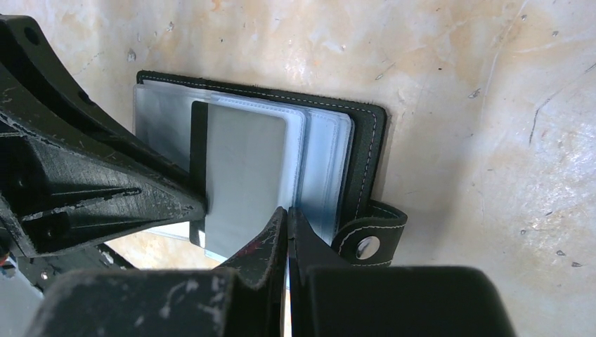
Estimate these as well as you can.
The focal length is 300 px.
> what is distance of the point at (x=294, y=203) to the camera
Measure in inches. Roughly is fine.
The photo places the point at (x=294, y=203) at a depth of 6 in.
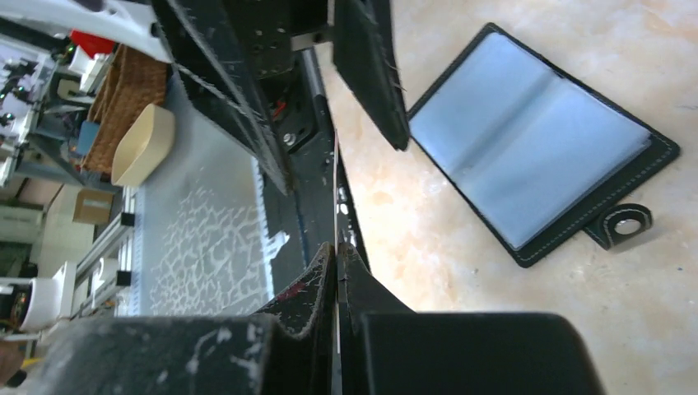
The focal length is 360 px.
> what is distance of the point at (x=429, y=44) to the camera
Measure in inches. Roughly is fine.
The photo places the point at (x=429, y=44) at a depth of 12 in.
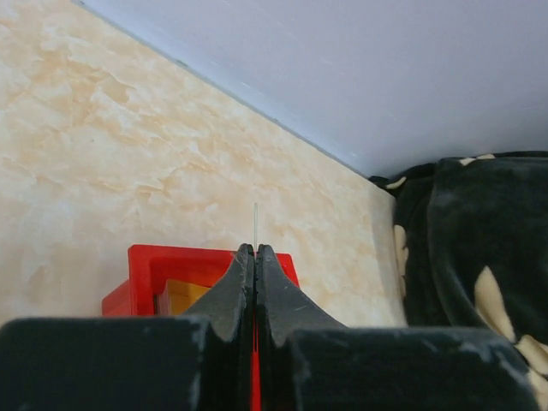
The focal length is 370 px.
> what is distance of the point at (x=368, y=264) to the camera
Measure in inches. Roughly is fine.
The photo places the point at (x=368, y=264) at a depth of 19 in.
